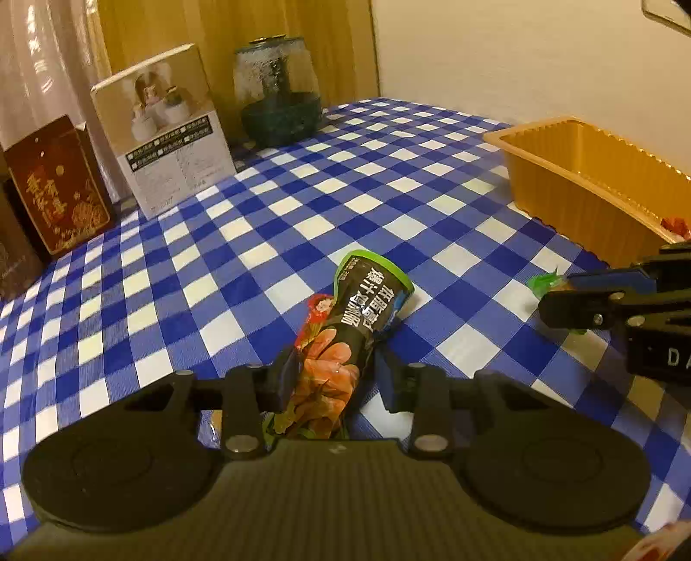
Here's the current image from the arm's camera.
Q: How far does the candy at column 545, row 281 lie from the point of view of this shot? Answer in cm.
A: It's roughly 14 cm from the lens.
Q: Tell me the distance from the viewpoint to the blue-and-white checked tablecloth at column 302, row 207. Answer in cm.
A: The depth is 30 cm.
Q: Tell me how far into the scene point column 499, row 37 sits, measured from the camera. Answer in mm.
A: 354 mm or so.
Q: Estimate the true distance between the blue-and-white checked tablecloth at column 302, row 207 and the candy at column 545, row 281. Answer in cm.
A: They're about 22 cm apart.
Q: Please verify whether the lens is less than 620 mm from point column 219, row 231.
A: yes
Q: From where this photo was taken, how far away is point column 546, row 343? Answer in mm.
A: The depth is 157 mm.
